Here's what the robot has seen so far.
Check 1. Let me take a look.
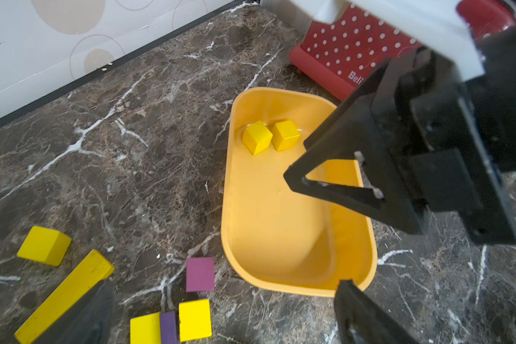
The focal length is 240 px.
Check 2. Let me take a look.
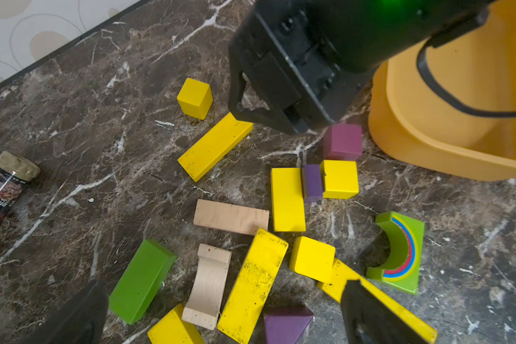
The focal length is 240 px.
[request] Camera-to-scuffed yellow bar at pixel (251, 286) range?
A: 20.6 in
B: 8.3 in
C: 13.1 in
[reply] B
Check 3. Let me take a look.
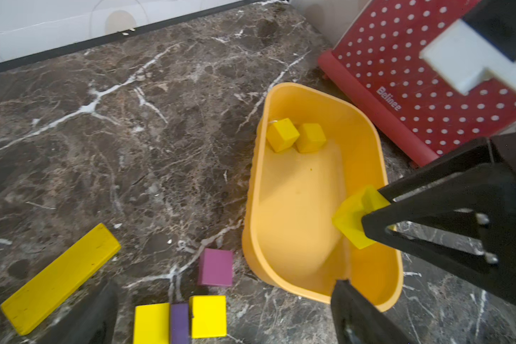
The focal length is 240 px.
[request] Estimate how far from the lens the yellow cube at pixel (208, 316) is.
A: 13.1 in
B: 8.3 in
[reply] B
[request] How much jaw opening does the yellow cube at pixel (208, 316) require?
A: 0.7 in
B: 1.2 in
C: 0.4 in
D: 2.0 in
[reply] B
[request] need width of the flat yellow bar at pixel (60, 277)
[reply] 1.3 in
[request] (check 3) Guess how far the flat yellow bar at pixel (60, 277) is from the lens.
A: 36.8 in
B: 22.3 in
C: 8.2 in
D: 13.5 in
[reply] C
